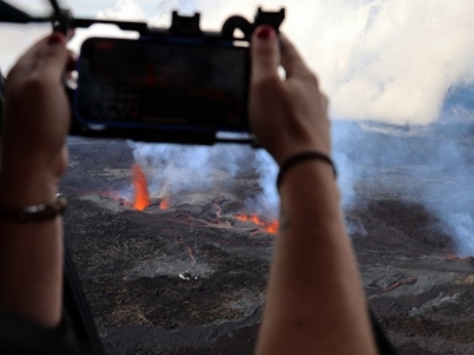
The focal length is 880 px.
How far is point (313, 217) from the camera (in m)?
0.739
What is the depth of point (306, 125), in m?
0.794
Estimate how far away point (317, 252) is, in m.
0.723
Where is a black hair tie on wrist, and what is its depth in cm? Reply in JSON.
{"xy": [300, 160], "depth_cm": 76.9}
